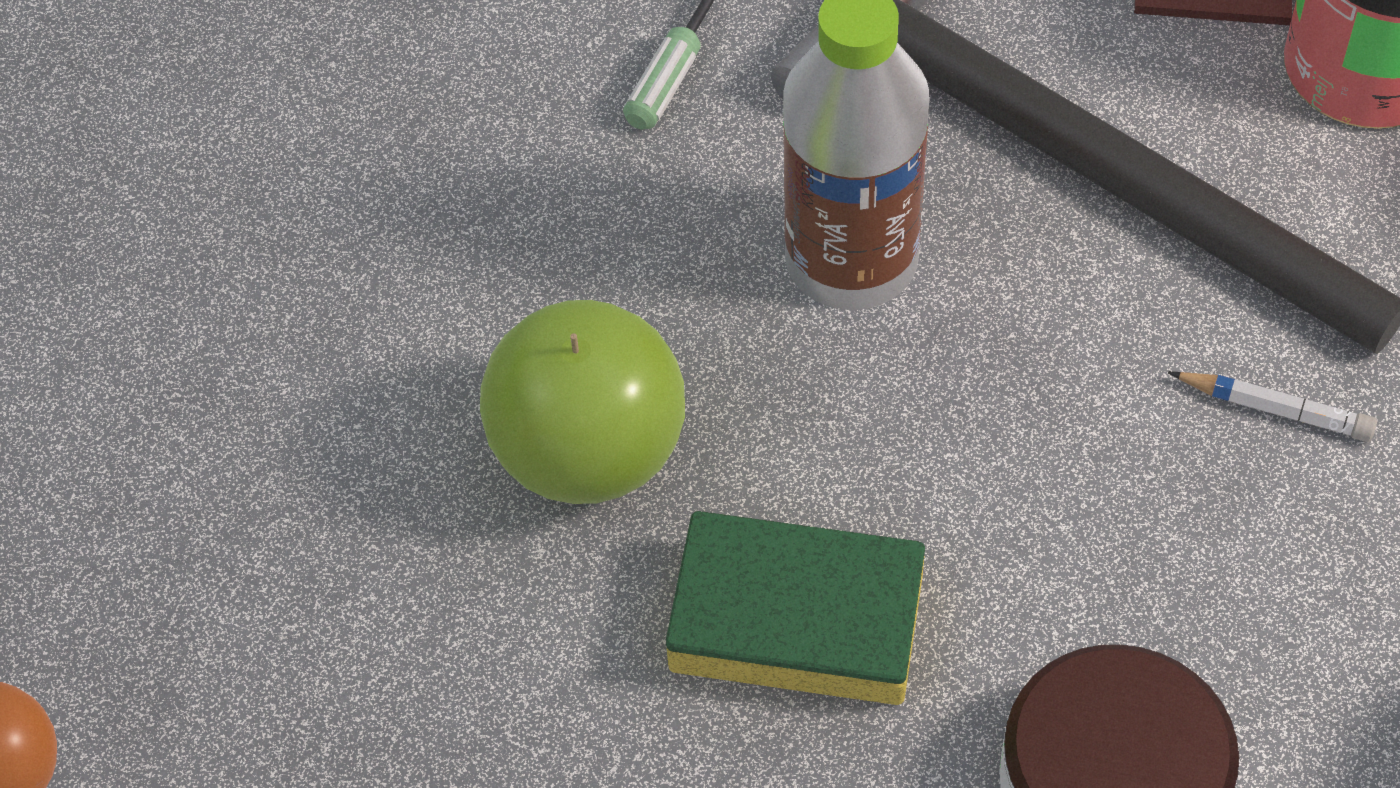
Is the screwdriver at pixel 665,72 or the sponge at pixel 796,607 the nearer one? Comparing the screwdriver at pixel 665,72 with the sponge at pixel 796,607, the nearer to the camera is the sponge.
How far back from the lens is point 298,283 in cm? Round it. The z-distance from the camera to point 298,283 is 109 cm.
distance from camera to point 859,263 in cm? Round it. The camera is separated from point 859,263 by 104 cm.
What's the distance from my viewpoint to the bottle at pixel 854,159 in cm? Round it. From the viewpoint of this photo, the bottle at pixel 854,159 is 98 cm away.
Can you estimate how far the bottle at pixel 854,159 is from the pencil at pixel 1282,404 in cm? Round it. The 3D distance between the pencil at pixel 1282,404 and the bottle at pixel 854,159 comes to 20 cm.
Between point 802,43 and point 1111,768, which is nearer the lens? Of point 802,43 and point 1111,768, the one nearer the lens is point 1111,768.
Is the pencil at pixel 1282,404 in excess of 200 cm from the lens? No.
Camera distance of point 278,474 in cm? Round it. Point 278,474 has a depth from the camera of 104 cm.
